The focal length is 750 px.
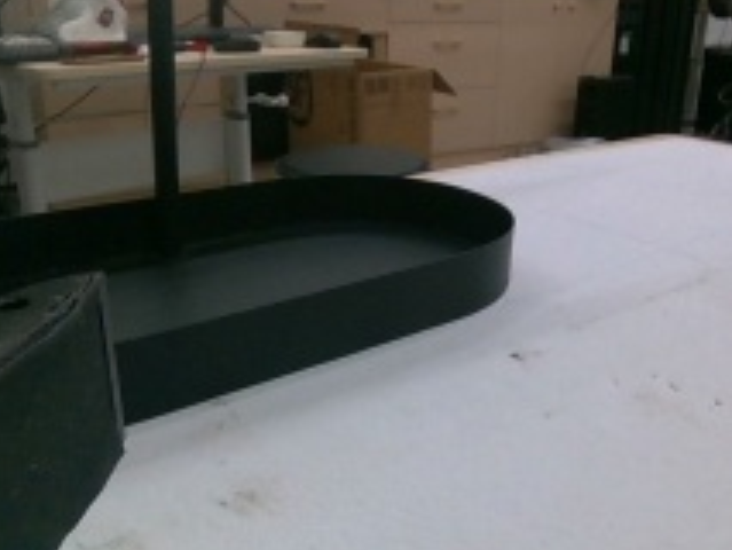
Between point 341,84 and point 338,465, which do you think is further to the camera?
point 341,84

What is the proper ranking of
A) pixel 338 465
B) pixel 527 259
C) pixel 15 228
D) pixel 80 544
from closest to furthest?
pixel 80 544, pixel 338 465, pixel 15 228, pixel 527 259

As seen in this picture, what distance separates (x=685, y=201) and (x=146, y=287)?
0.368 m

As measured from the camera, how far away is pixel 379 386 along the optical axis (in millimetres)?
272

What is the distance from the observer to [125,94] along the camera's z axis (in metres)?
1.992

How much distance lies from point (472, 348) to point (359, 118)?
201.9 centimetres

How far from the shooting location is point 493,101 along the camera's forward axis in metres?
3.139

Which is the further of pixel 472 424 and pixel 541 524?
pixel 472 424

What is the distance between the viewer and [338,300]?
0.282 metres

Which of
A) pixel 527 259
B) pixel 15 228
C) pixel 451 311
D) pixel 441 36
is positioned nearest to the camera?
pixel 451 311

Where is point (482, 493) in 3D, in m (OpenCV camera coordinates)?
(0.034, 0.063, 0.215)

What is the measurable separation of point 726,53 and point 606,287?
353.9 centimetres

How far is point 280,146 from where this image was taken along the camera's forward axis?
8.105 ft

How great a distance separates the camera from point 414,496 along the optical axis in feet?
0.702

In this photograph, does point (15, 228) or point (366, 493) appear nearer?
point (366, 493)

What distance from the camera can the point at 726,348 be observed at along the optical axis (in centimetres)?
29.9

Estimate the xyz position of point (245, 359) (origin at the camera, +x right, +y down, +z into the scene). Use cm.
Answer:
(-4.2, 3.0, 26.7)

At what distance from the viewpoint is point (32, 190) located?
174.7 centimetres

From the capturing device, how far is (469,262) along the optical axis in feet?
1.045

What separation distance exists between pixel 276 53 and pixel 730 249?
1352 mm

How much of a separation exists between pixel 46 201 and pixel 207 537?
179.4 cm

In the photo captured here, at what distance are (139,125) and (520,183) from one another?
5.510ft

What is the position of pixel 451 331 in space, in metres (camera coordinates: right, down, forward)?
(0.037, 0.024, 0.315)
